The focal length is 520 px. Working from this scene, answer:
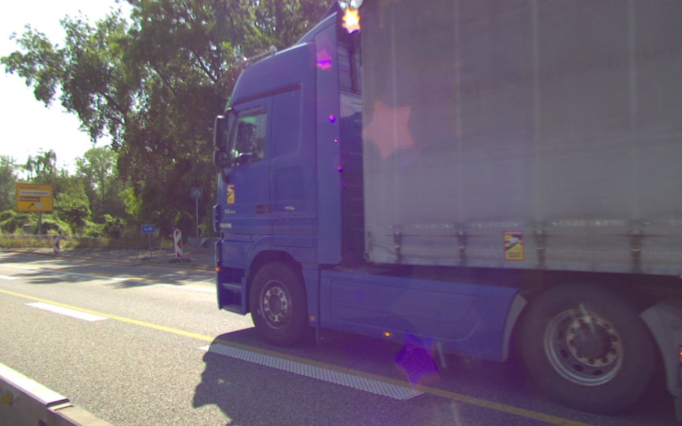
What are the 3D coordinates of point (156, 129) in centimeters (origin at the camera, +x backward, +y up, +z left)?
(-3401, 528, 1211)

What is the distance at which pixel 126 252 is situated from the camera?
30599 mm

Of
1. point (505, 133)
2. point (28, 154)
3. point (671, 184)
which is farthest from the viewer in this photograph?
point (28, 154)

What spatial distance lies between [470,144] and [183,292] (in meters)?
9.36

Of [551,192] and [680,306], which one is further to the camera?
[551,192]

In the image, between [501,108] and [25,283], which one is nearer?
[501,108]

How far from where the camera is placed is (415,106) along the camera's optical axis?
497 centimetres

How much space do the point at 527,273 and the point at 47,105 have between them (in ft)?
125

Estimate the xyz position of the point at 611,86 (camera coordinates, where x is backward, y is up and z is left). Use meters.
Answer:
(-3.79, 0.90, -1.99)

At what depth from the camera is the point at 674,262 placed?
3.56 m

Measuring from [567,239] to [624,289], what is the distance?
0.61 meters

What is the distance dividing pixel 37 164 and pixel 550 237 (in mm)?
60716

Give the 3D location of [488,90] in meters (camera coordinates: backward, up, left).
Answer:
(-4.45, 1.02, -1.27)

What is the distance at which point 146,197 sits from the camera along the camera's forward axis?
4262 centimetres

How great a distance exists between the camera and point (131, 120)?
32899mm

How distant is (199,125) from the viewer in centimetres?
3039

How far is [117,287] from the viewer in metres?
13.4

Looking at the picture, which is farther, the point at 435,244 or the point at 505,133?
the point at 435,244

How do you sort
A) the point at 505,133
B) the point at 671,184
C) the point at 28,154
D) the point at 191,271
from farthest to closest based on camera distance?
1. the point at 28,154
2. the point at 191,271
3. the point at 505,133
4. the point at 671,184

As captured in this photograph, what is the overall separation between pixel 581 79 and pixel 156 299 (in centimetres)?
965

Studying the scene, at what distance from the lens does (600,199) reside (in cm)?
386

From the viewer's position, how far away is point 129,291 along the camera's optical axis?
12.4 metres

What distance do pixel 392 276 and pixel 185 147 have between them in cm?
2703
